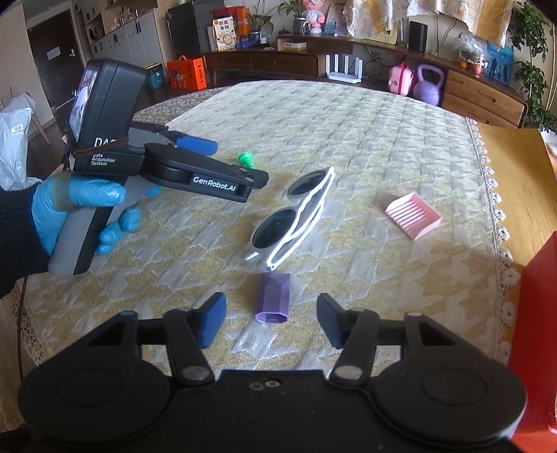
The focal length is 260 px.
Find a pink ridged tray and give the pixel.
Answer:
[413,215]

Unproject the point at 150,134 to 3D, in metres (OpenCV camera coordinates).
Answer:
(-0.104, -0.088, 0.190)

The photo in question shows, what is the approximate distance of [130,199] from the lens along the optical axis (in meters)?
0.19

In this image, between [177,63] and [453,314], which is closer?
[453,314]

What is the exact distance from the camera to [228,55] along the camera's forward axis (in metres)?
1.75

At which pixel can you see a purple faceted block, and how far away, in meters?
(273, 302), 0.164 meters

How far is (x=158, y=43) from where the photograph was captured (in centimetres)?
201.1

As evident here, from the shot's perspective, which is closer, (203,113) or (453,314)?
(453,314)

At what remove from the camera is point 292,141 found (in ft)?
1.07

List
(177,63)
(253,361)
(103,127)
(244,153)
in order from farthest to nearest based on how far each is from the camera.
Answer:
(177,63), (244,153), (253,361), (103,127)

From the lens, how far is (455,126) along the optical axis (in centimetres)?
36.6

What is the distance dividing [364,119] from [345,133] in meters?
0.07

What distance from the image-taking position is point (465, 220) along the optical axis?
8.61 inches

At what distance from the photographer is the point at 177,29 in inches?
69.84

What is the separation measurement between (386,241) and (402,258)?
2.1cm

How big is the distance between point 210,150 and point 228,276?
0.525 ft

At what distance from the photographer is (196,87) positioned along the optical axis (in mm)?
1998

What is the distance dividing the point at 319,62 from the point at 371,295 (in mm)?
1768

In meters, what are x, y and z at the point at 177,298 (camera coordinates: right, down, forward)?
(-0.074, 0.046, 0.187)
